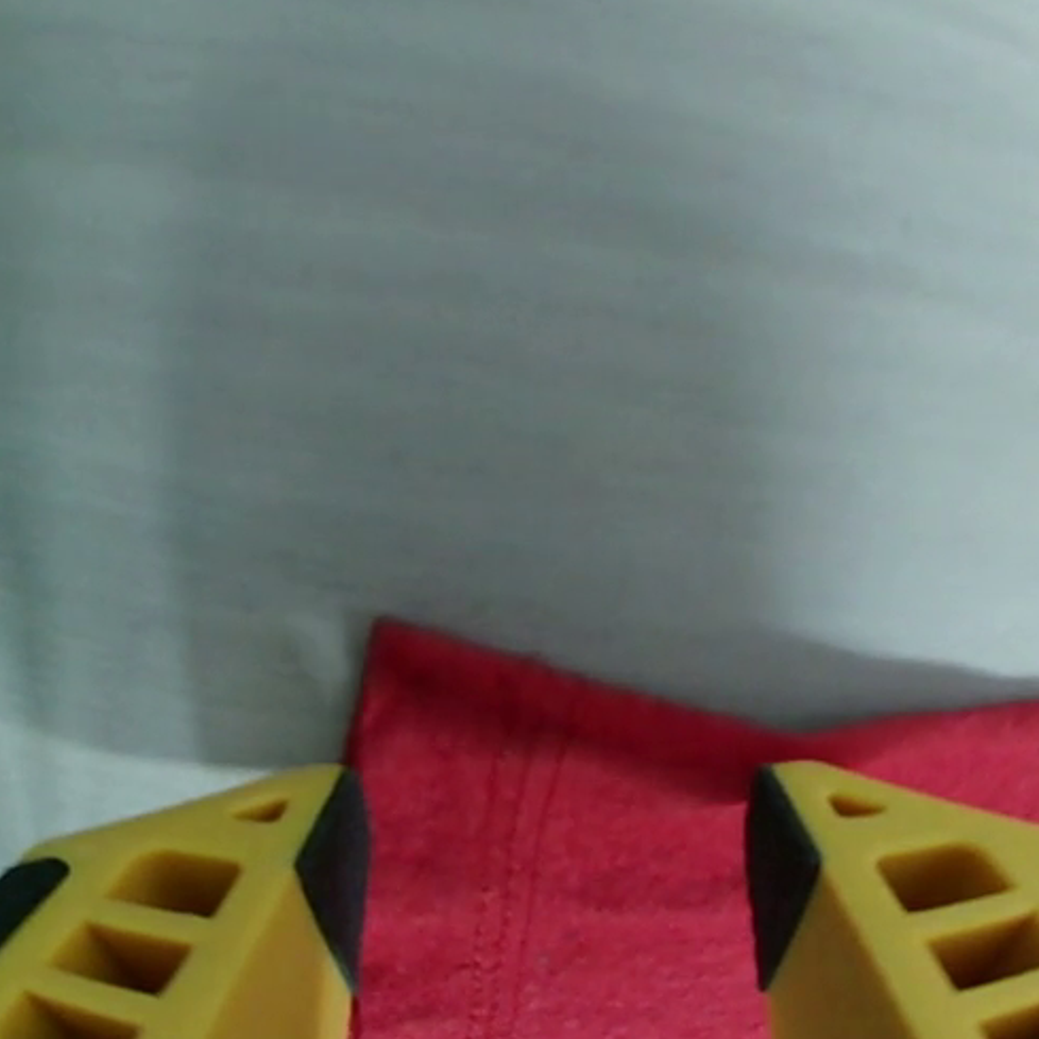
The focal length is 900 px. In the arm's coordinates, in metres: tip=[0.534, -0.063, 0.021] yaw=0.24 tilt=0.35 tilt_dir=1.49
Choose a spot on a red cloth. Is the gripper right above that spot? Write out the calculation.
Red cloth: at (555, 878)
Where the gripper would land: (534, 792)
Gap right in the picture ~ 0.003 m
Gap up in the picture ~ -0.015 m
Picture right, in the arm's axes = (cos(yaw), sin(yaw)) = (cos(0.24), sin(0.24)) = (0.971, 0.238)
Picture up, in the arm's axes = (-sin(yaw), cos(yaw)) = (-0.238, 0.971)
Move = gap right * picture right + gap up * picture up = 0.003 * (0.971, 0.238) + (-0.015) * (-0.238, 0.971) = (0.006, -0.014) m
Goal = tip + move = (0.534, -0.063) + (0.006, -0.014) = (0.540, -0.077) m
Length of the move = sqrt(0.006**2 + (-0.014)**2) = 0.015 m
Lined up (within 0.02 m)? 0.015 < 0.02, so yes
